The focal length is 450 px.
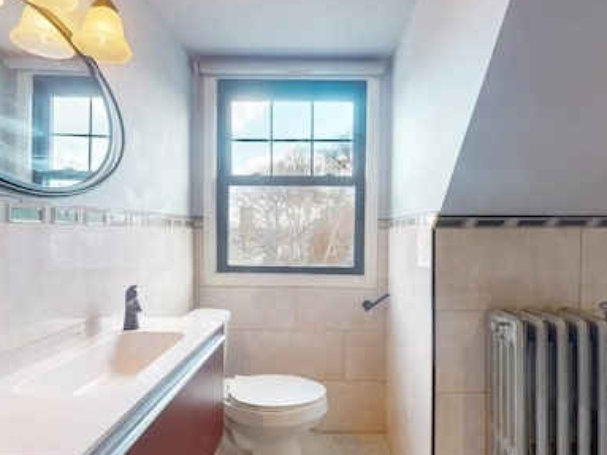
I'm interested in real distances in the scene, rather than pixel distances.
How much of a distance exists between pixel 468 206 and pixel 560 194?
0.95 feet

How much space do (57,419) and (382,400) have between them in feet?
6.46

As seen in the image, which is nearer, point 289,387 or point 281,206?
point 289,387

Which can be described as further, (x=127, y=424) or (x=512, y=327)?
(x=512, y=327)

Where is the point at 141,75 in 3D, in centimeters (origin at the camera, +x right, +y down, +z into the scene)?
(-66, -62, 185)

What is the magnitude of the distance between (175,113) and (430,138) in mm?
1304

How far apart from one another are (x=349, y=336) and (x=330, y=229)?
24.0 inches

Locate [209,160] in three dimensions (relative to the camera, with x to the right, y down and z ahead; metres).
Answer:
(-0.53, -0.38, 2.54)

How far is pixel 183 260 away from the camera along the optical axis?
7.70ft

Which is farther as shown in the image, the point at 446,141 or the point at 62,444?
the point at 446,141

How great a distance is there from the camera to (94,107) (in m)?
1.46

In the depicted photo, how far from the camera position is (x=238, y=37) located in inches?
88.8

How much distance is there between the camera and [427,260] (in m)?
1.65

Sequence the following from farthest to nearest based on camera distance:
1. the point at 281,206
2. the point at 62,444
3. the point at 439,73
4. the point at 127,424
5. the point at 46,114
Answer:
the point at 281,206, the point at 439,73, the point at 46,114, the point at 127,424, the point at 62,444

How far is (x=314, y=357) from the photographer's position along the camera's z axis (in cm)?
248

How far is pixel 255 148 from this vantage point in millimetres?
2594

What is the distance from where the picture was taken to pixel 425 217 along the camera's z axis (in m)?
1.69

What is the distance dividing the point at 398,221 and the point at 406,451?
40.9 inches

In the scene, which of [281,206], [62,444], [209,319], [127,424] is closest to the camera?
[62,444]

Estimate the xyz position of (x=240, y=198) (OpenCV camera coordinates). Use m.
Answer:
(-0.36, -0.17, 2.60)

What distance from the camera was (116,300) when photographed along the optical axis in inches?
62.7

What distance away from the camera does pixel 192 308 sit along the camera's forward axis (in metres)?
2.51

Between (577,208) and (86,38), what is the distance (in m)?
1.63
